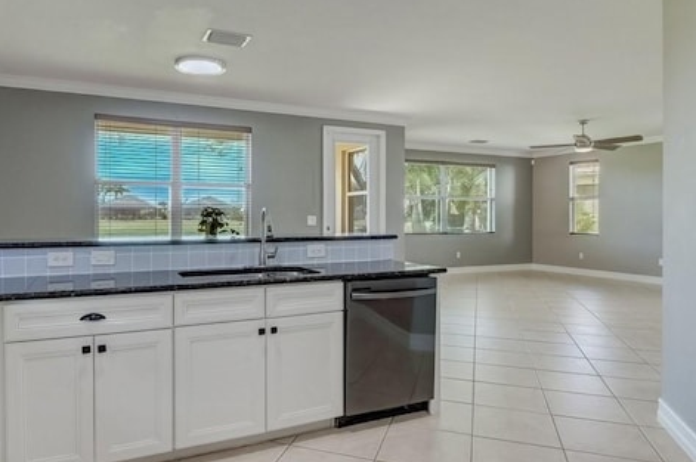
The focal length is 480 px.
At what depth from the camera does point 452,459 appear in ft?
8.11

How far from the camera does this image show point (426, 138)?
330 inches

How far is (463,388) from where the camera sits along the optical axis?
3.45 metres

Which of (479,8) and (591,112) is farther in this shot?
(591,112)

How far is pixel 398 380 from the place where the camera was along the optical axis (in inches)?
112

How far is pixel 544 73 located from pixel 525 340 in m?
2.50

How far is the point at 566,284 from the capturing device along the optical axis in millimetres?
8490

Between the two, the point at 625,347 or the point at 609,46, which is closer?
the point at 609,46

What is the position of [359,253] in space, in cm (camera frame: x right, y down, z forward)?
(7, 15, 325)

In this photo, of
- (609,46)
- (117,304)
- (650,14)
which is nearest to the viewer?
(117,304)

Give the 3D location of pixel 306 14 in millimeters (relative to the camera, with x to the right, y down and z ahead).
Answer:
(-275, -1419, 3065)

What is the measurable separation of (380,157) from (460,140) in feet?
9.37

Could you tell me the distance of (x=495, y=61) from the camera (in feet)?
13.5

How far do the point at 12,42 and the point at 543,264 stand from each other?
32.2ft

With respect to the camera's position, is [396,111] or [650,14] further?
[396,111]

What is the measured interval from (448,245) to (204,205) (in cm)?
555

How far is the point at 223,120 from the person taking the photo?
210 inches

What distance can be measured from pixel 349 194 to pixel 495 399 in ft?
13.2

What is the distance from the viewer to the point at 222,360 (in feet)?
7.59

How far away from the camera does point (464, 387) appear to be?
3.48 meters

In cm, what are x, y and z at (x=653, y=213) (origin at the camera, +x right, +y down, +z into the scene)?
(500, -31, 838)

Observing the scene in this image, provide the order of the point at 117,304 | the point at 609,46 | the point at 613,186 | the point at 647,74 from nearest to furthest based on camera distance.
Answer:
the point at 117,304 < the point at 609,46 < the point at 647,74 < the point at 613,186

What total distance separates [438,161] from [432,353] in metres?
6.78
